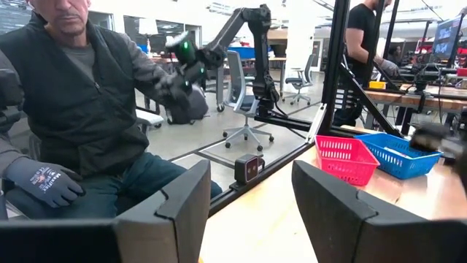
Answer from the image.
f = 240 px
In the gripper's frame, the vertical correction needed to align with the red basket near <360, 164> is 7.0 in down.
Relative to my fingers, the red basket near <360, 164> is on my right.
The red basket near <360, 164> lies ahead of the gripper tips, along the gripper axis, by 12.9 in.
